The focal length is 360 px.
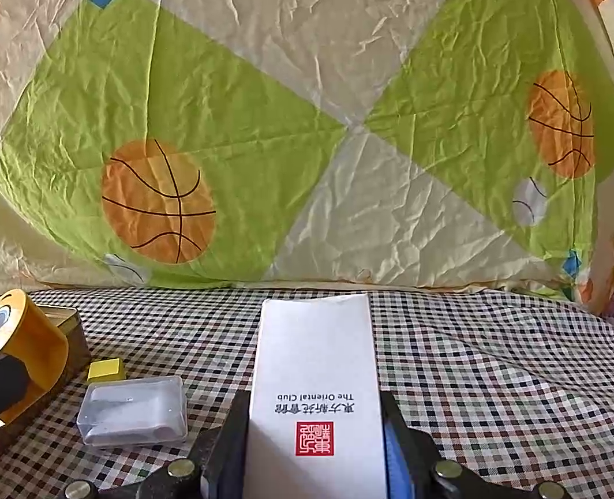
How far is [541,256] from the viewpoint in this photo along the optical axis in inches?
16.78

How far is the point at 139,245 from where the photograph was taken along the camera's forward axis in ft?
1.37

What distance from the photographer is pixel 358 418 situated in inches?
3.68

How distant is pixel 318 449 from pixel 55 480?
0.656 feet

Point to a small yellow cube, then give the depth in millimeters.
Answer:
(105,370), 236 millimeters

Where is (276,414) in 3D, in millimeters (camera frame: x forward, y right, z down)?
(97, -9, 48)

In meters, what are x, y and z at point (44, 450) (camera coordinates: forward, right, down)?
(0.172, -0.193, 0.134)

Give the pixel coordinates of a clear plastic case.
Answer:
[132, 413]

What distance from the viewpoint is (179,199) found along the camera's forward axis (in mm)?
407

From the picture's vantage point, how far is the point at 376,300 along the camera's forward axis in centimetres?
42.3

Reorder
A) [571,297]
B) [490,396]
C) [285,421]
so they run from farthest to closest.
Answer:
1. [571,297]
2. [490,396]
3. [285,421]

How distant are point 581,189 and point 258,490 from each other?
54.2 centimetres

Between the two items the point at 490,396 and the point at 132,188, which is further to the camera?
the point at 132,188

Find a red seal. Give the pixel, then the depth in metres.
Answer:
[315, 439], 0.090 metres

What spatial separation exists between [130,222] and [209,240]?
0.11 m

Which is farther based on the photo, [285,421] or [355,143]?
[355,143]

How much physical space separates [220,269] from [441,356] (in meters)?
0.28

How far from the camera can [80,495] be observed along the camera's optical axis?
0.05 metres

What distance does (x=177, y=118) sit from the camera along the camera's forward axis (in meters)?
0.38

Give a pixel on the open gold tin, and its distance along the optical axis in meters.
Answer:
[68,321], 0.267 meters

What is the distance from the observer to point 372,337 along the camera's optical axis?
0.12 meters
